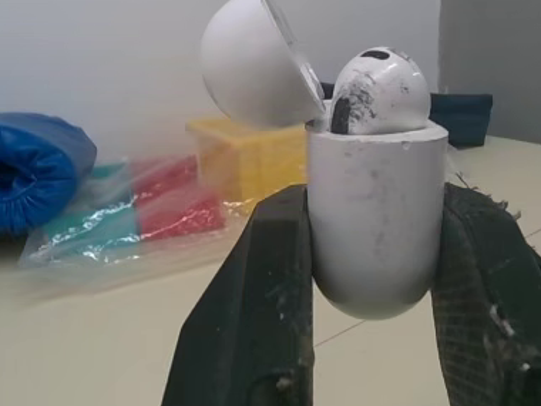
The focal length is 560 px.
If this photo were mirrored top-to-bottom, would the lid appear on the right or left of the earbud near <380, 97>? left
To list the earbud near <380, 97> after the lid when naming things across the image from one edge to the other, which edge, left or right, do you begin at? left
